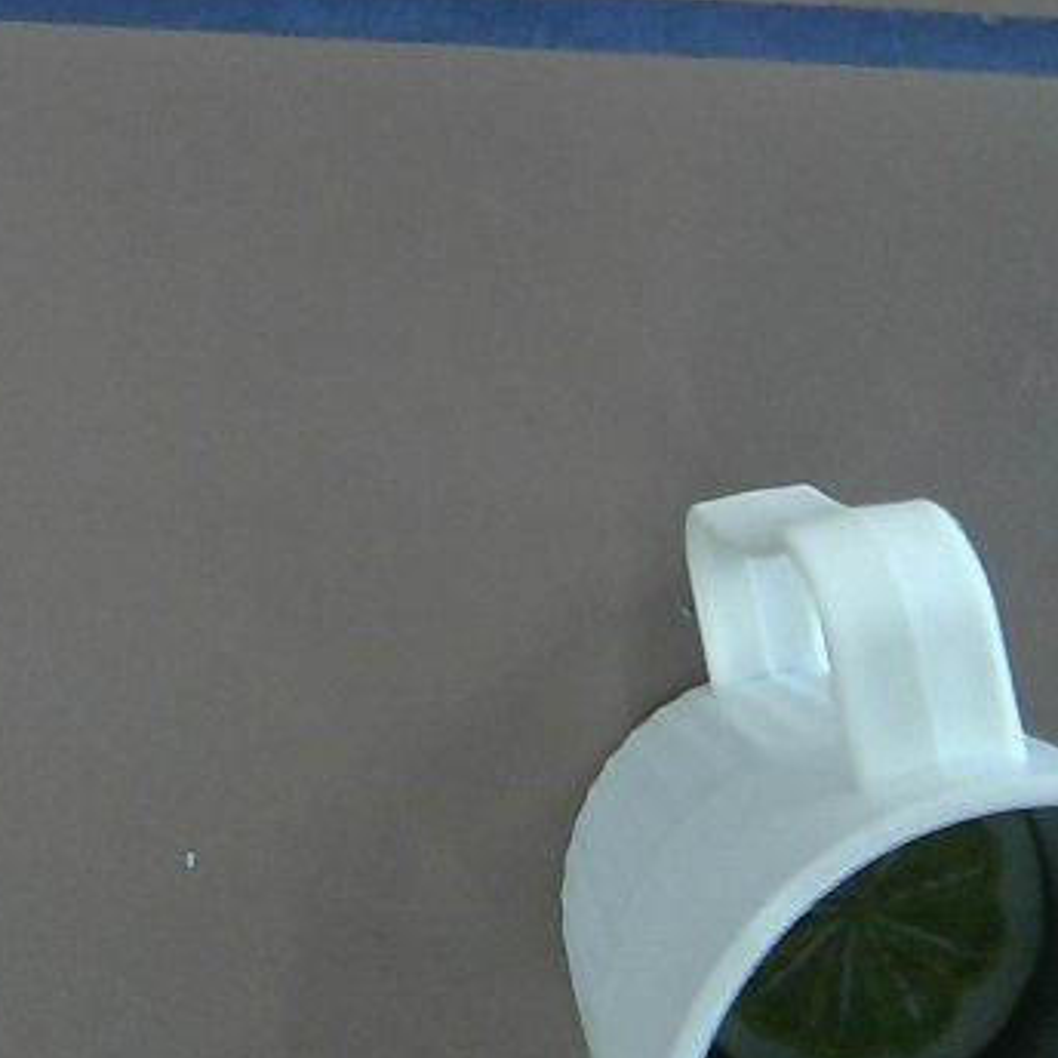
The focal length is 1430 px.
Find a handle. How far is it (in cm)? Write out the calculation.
Location: (871, 595)
Opposite edges: (829, 500), (878, 782)
Apparent span = √((878 − 829)² + (782 − 500)²) = 286 px
Real span ≈ 3.1 cm
Distance from the camera = focal length × real span / apparent span = 1430 × 3.1 / 286 = 15.5 cm
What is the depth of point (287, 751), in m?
0.235
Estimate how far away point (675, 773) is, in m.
0.199
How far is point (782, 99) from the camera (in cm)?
23.9
